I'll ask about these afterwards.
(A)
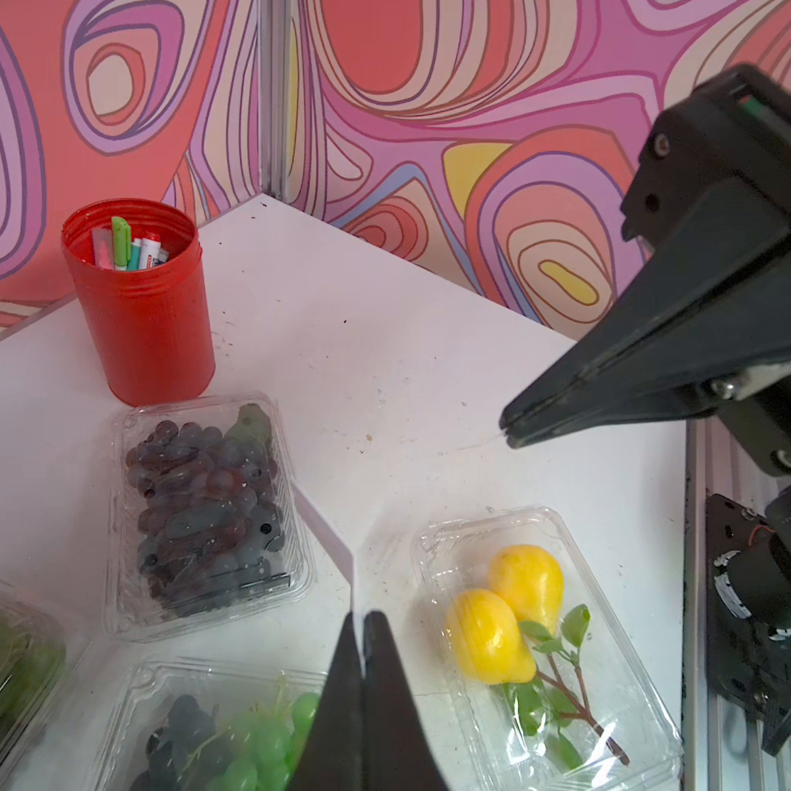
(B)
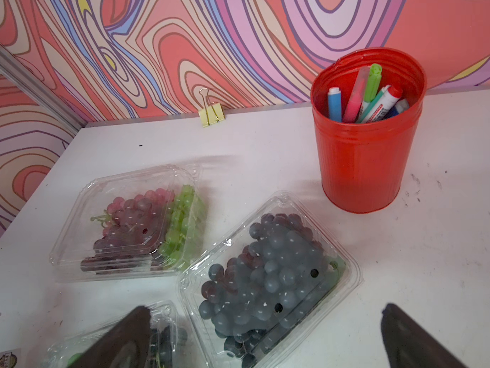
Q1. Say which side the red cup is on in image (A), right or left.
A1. left

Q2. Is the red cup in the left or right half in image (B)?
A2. right

